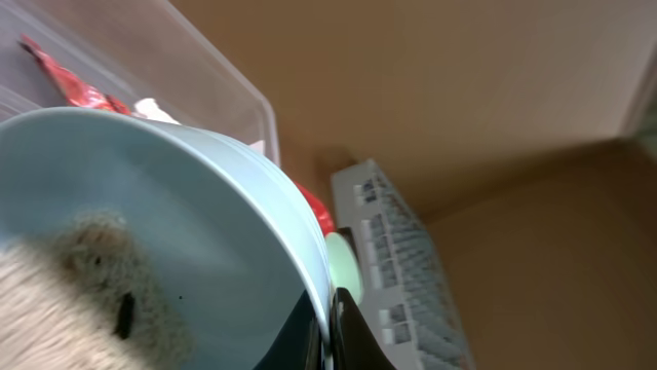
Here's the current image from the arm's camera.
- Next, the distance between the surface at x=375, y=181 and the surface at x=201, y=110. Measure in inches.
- 17.3 in or so.
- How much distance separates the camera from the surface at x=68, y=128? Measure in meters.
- I'd say 0.083 m.
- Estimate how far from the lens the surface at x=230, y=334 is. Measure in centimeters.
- Close to 12.5 cm.
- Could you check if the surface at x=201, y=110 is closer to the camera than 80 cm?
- Yes.
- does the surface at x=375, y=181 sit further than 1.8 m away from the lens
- No.
